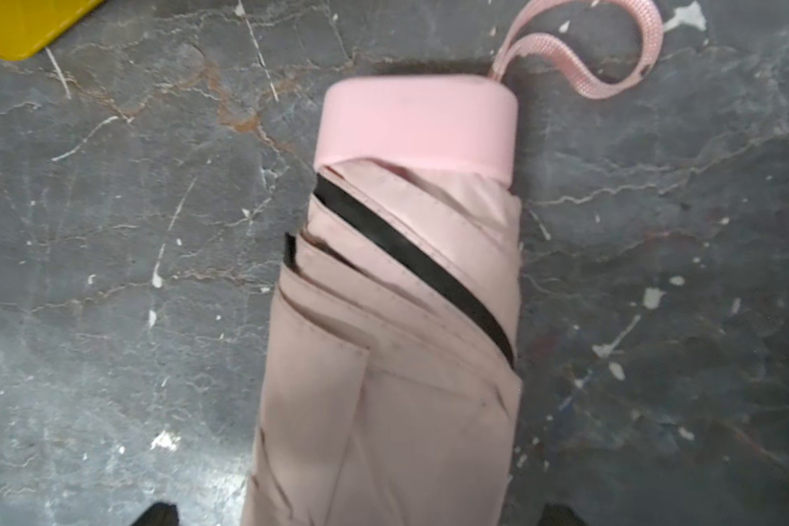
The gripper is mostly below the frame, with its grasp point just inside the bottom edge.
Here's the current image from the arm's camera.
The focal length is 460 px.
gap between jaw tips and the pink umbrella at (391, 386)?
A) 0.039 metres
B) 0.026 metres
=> B)
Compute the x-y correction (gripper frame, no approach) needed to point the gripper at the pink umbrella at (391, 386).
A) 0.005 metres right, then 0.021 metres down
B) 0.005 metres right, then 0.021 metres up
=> B)
